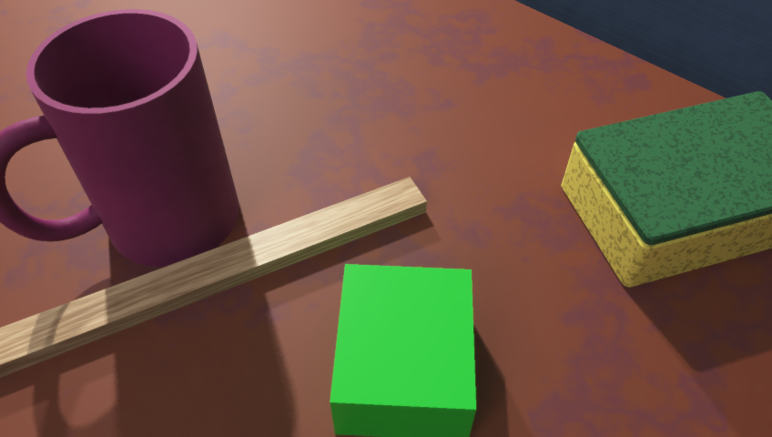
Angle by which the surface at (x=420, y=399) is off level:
0 deg
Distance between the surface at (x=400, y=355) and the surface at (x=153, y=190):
12.7 centimetres
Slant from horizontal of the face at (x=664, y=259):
90 deg
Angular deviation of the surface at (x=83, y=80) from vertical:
0 deg
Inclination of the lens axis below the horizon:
51 deg
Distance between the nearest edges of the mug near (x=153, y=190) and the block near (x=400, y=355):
7.4 centimetres
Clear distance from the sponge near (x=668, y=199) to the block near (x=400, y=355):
7.7 centimetres
